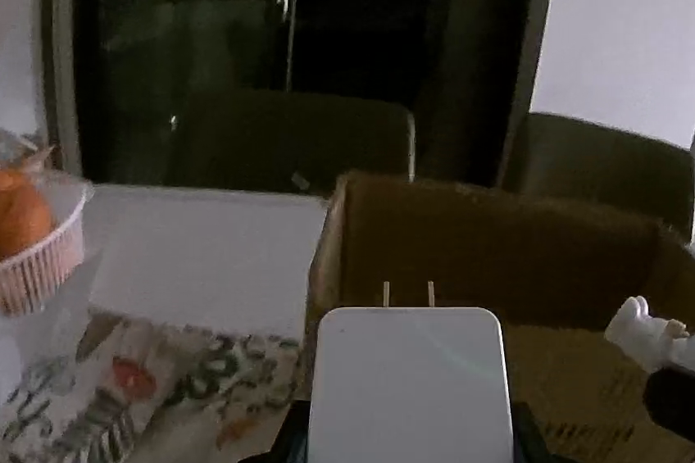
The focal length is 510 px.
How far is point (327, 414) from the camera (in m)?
0.105
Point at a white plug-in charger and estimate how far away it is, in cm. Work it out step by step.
Pixel: (412, 442)
Endpoints: (309, 426), (511, 424)
Apparent size = √((511 - 309)² + (426 - 424)²) = 202 px
True size ≈ 4.3 cm
Distance from the camera = focal length × true size / apparent size = 510 × 4.3 / 202 = 10.9 cm
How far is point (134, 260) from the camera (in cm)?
47.5
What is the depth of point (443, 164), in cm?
169.0
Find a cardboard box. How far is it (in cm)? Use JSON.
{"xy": [548, 265], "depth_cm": 35.0}
